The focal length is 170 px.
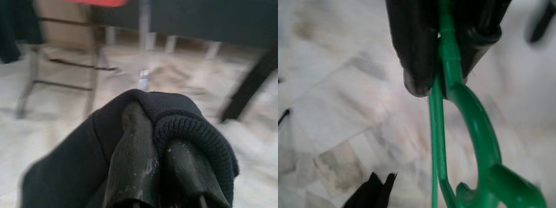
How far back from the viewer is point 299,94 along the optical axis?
835mm

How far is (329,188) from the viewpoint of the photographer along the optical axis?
41.31 inches

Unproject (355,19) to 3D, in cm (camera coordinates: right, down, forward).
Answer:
(-28.4, -40.3, 78.6)

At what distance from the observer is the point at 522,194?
48 mm

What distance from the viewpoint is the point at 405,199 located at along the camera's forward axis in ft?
3.387

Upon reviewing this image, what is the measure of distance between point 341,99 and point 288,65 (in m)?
0.307

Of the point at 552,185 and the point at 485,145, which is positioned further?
the point at 552,185

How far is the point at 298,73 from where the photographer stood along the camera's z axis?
81.6cm

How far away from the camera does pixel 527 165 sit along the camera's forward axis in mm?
866

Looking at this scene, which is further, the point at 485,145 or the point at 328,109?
the point at 328,109

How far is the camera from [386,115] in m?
0.820

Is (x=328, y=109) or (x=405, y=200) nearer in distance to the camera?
(x=328, y=109)

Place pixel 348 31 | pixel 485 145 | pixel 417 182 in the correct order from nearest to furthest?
pixel 485 145 → pixel 348 31 → pixel 417 182

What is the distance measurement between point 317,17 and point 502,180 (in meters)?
1.003

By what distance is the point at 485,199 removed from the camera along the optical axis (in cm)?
5.7

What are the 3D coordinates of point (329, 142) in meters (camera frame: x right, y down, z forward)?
(-0.469, 0.192, 0.910)

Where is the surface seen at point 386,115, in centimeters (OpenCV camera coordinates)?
(-14.5, 3.9, 82.0)

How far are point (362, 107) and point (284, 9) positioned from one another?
59.2 centimetres

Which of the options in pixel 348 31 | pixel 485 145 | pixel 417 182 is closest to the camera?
pixel 485 145

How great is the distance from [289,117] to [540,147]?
1273 mm

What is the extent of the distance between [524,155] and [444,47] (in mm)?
981

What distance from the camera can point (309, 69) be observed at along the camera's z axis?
81.0 cm

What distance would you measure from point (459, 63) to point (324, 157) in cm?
108.3
